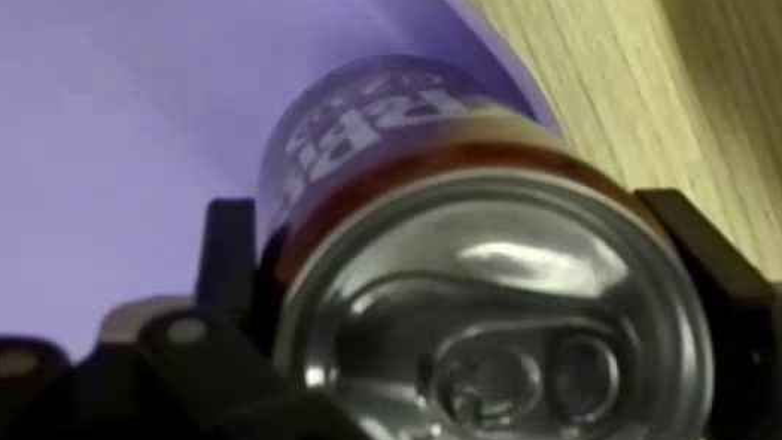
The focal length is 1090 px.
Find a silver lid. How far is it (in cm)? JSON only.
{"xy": [490, 316], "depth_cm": 13.7}
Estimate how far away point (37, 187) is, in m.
0.26
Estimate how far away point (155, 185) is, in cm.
26.0
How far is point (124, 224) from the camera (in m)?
0.26
